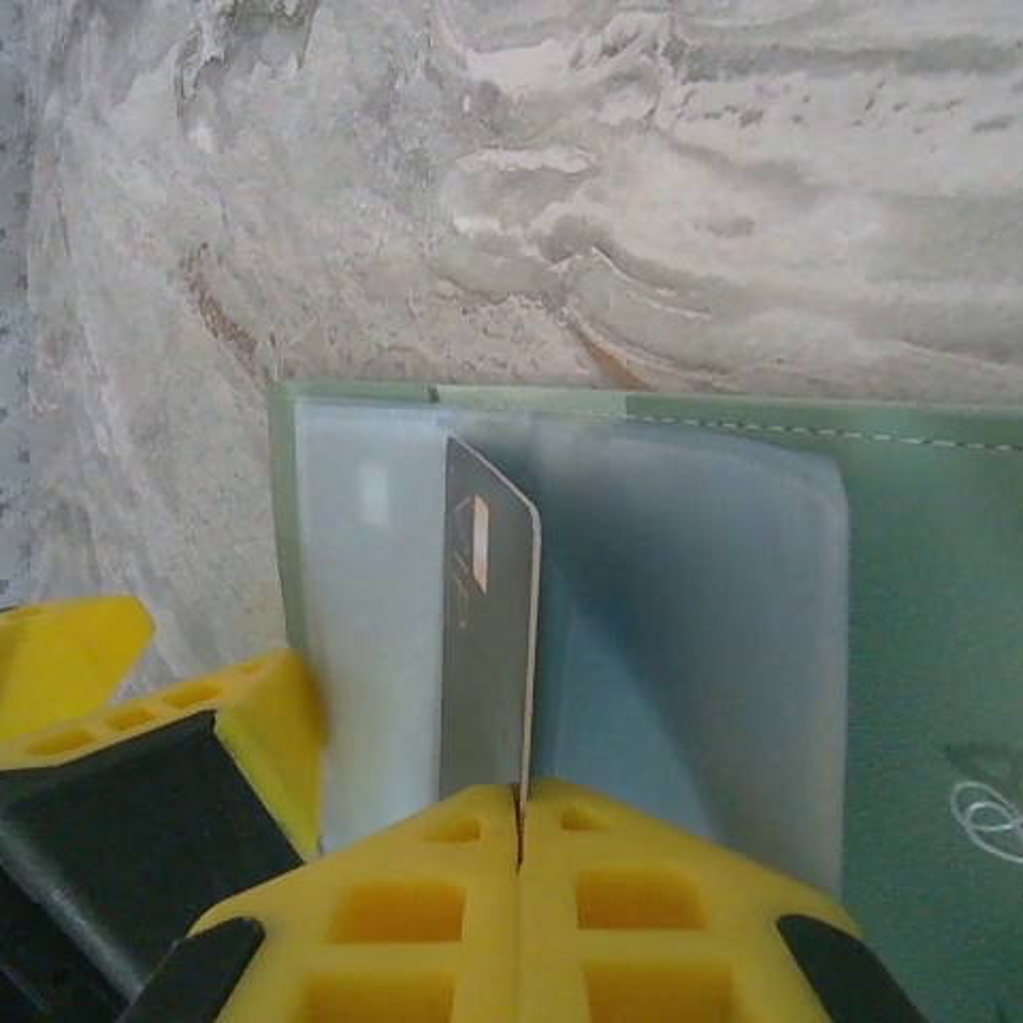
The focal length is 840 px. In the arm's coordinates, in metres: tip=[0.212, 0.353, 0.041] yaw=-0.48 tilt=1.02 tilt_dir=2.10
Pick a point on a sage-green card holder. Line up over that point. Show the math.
Sage-green card holder: pixel (1011, 531)
Going straight down, the gripper lands at: (652, 791)
Offset right in the picture ≈ 0.042 m
Offset up in the picture ≈ 0.033 m
Picture right, in the arm's axes = (cos(yaw), sin(yaw)) = (cos(-0.48), sin(-0.48)) = (0.887, -0.462)
Picture up, in the arm's axes = (-sin(yaw), cos(yaw)) = (0.462, 0.887)
Move = offset right × picture right + offset up × picture up = 0.042 × (0.887, -0.462) + 0.033 × (0.462, 0.887) = (0.053, 0.010) m
Target = tip + move = (0.212, 0.353) + (0.053, 0.010) = (0.265, 0.363) m
Length of the move = √(0.053² + 0.010²) = 0.054 m
Lined up to begin with (within 0.02 m)? 0.054 ≥ 0.02, so no
